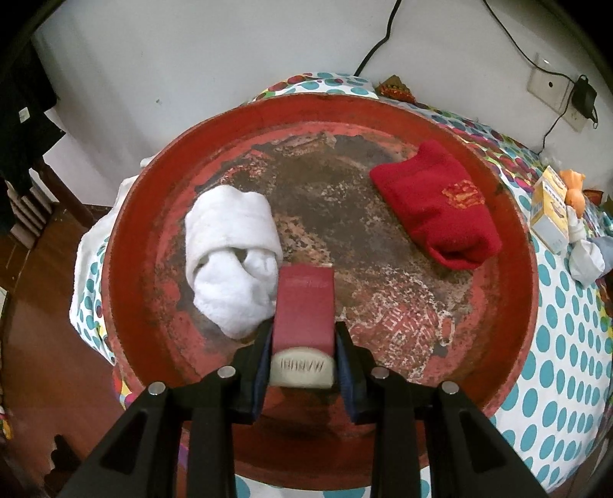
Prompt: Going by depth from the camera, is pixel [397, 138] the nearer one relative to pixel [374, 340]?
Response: No

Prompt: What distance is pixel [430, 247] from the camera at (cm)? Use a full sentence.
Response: The photo places pixel [430, 247] at a depth of 13.4 centimetres.

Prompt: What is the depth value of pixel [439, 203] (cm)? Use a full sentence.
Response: The photo places pixel [439, 203] at a depth of 12.9 centimetres.

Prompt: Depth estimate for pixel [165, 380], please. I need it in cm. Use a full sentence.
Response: The estimated depth of pixel [165, 380] from the camera is 10.5 centimetres.

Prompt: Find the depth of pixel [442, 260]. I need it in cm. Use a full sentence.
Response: Pixel [442, 260] is at a depth of 13.2 centimetres.

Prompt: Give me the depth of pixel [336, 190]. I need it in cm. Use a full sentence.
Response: The distance from the camera to pixel [336, 190] is 18.7 centimetres.

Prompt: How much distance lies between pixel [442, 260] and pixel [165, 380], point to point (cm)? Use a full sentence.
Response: The estimated distance from pixel [165, 380] to pixel [442, 260] is 18.3 centimetres.

